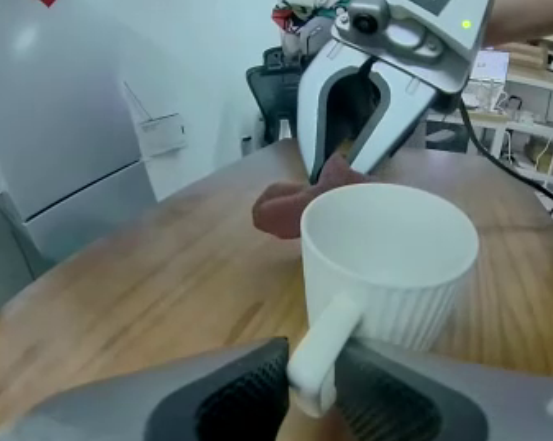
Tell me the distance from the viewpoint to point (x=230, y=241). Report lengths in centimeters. ~29.3 cm
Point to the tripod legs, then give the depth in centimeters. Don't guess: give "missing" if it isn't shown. missing
